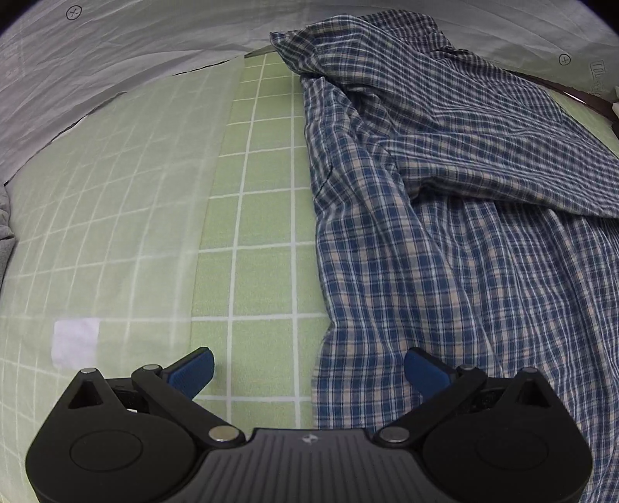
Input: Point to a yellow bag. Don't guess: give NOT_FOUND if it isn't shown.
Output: NOT_FOUND
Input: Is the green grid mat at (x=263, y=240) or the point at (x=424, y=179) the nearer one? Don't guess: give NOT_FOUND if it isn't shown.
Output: The point at (x=424, y=179).
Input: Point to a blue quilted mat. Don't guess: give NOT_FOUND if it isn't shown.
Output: NOT_FOUND
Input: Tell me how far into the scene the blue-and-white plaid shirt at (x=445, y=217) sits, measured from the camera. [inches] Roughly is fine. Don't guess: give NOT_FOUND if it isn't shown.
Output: Approx. 7 in.
